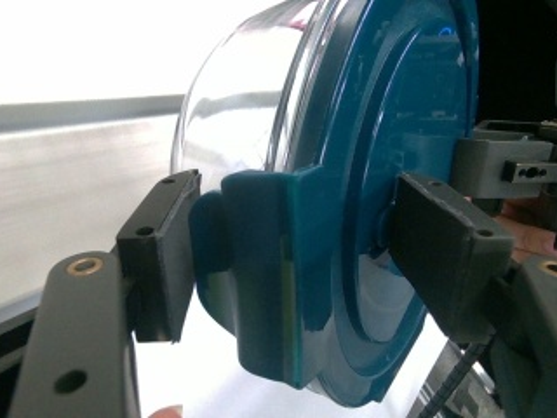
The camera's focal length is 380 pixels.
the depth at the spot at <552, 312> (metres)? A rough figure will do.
0.06 m
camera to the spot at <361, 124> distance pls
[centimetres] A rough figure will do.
10 cm
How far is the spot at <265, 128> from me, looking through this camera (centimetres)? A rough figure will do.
10 cm
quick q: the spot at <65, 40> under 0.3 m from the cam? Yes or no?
No
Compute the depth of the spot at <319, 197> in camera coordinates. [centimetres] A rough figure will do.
9 cm
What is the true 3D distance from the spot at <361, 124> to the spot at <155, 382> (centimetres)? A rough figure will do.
27 cm
